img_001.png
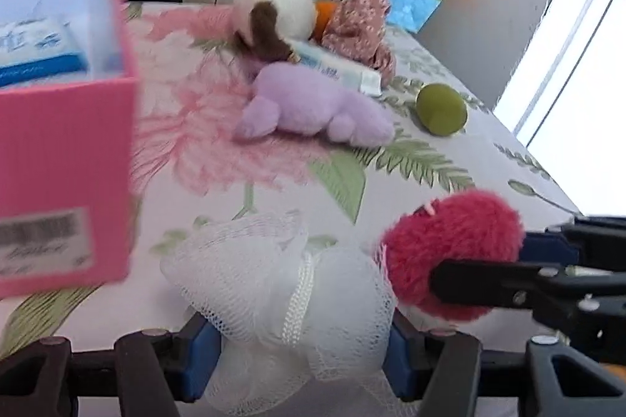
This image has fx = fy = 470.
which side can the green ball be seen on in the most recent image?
right
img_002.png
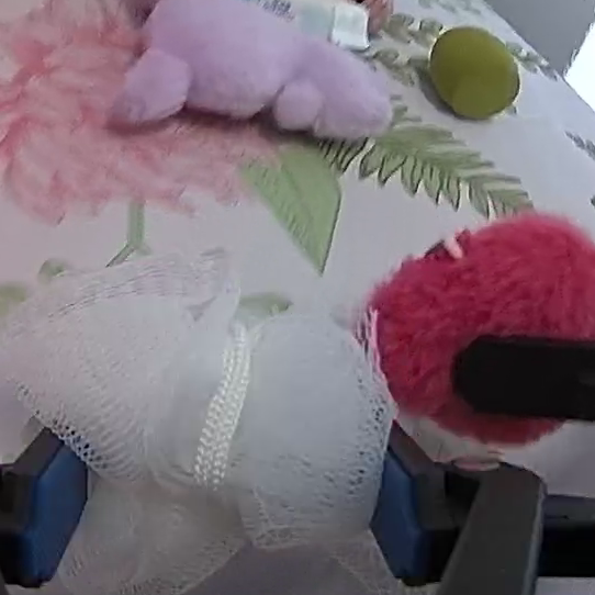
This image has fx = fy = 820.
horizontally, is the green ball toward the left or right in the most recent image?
right
